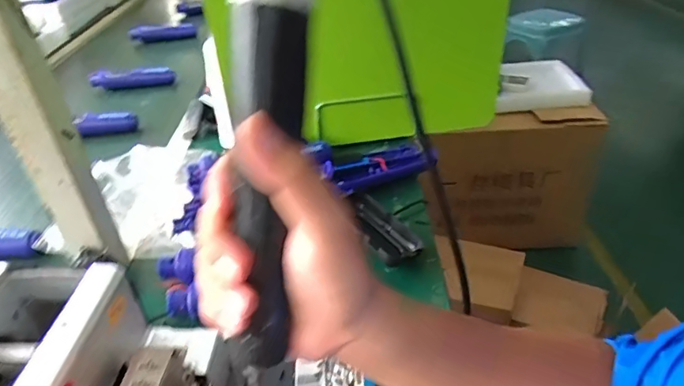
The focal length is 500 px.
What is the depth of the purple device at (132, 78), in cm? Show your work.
Edge pixels: (89, 81), (176, 76)
Real span ~ 18.1 cm
Span in the image = sqrt((176 - 89)**2 + (81 - 76)**2) = 87 px
Distance = focal length * real span / span in the image = 500 * 18.1 / 87 = 104.0 cm
